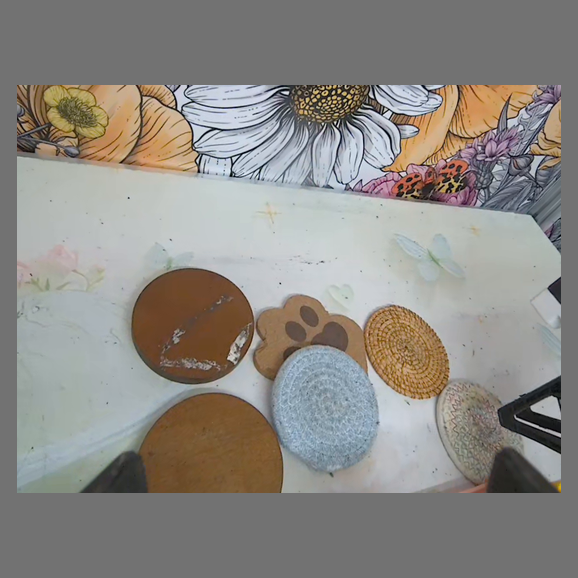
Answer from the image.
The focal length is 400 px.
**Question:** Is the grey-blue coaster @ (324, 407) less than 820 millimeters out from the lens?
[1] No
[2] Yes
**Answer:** 2

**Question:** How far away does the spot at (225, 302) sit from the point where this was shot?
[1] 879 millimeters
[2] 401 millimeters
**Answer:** 2

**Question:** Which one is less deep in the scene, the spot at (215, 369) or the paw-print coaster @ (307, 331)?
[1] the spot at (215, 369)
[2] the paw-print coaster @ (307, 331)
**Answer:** 1

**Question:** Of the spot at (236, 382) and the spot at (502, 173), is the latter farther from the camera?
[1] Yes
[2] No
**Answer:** 1

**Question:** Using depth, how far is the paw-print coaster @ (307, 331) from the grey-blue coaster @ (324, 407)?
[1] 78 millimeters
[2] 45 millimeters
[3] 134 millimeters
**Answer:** 1

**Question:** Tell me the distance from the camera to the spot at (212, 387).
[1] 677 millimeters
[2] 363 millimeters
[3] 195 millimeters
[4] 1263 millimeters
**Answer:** 2

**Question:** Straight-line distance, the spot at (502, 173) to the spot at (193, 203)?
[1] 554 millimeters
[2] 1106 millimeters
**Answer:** 1

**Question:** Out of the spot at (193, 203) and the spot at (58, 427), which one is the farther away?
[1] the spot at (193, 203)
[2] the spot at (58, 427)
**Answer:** 1

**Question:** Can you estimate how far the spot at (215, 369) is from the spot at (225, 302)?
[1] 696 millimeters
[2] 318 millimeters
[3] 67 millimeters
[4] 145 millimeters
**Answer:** 3

